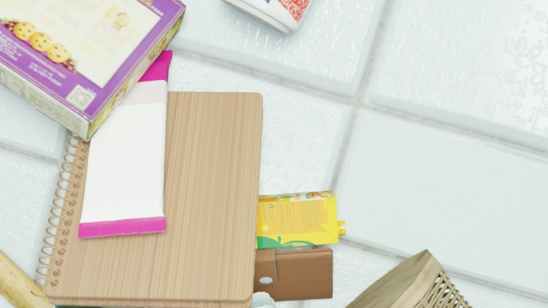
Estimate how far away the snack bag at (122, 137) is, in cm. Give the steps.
Endpoints: (163, 51), (156, 232)
Physical span ≈ 15.3 cm
Apparent span = √((163 − 156)² + (232 − 51)²) = 181 px
Focal length ≈ 750 px
Depth = focal length × physical span ÷ apparent span = 750 × 15.3 ÷ 181 = 63.4 cm
